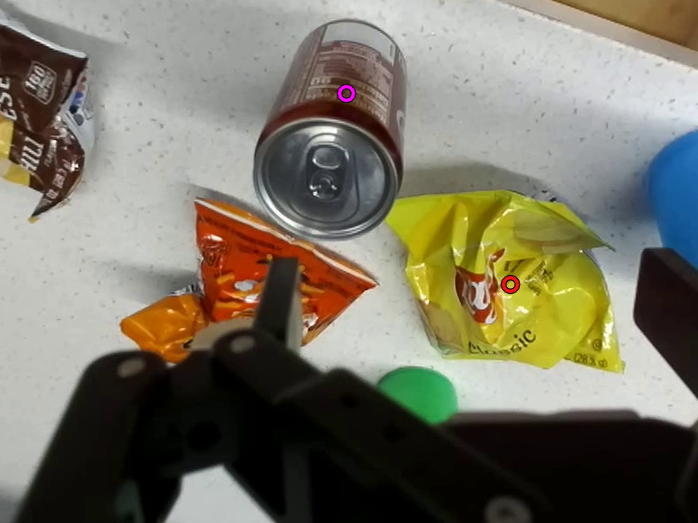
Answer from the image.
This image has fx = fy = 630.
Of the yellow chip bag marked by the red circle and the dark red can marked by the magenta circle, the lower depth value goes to the dark red can.
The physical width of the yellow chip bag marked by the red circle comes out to eleven centimetres.
